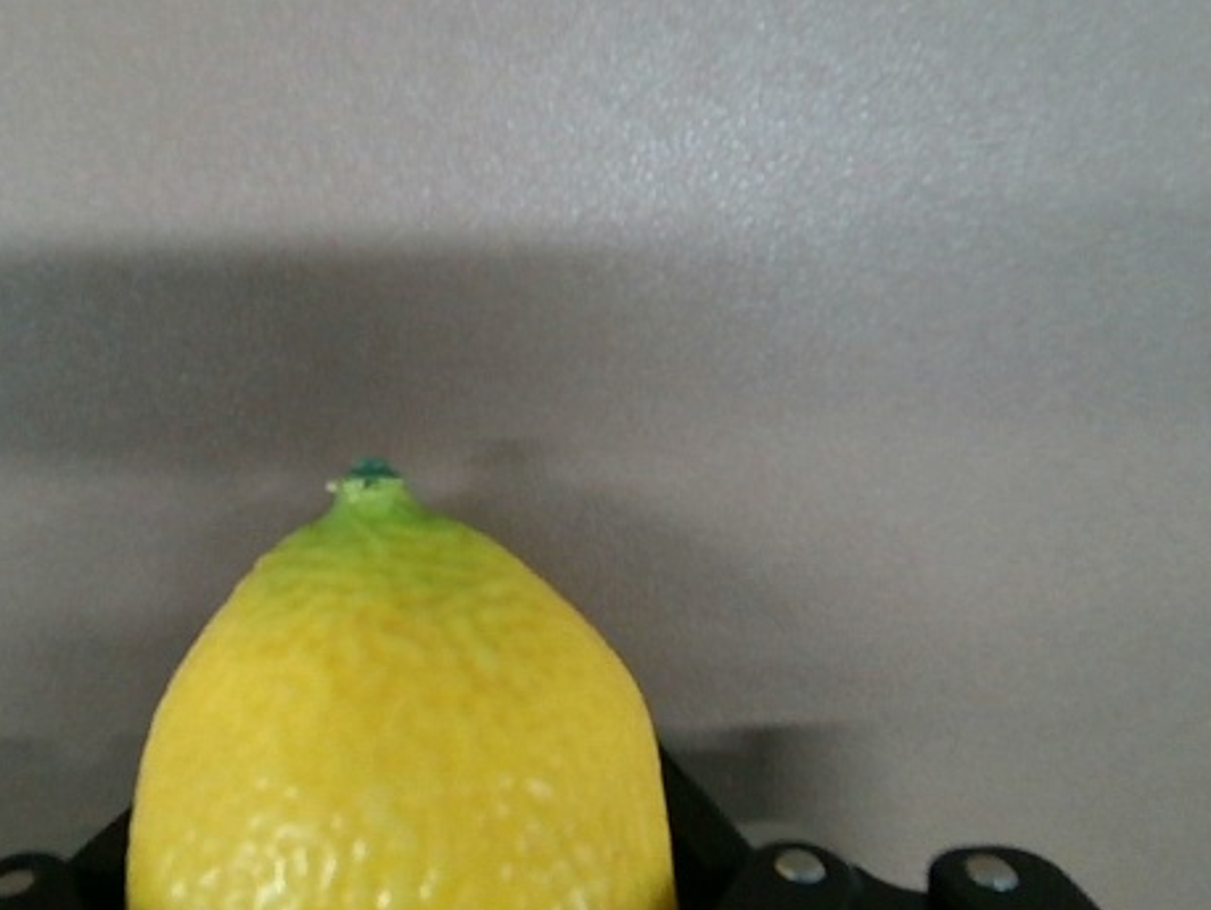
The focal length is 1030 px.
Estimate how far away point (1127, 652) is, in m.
0.142
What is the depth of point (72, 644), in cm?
14.2
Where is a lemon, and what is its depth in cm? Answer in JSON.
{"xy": [403, 789], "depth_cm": 8.8}
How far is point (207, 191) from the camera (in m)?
0.134
